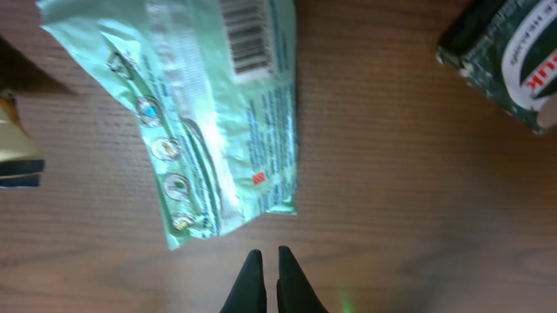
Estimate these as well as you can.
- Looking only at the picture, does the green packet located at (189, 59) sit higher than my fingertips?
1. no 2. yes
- 2
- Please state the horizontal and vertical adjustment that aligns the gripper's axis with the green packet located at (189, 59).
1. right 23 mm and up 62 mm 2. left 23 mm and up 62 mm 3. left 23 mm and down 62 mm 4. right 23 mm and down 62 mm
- 2
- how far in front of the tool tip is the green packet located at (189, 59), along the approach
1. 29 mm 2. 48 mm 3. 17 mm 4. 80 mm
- 1
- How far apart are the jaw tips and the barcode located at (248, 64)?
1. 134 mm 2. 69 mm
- 2
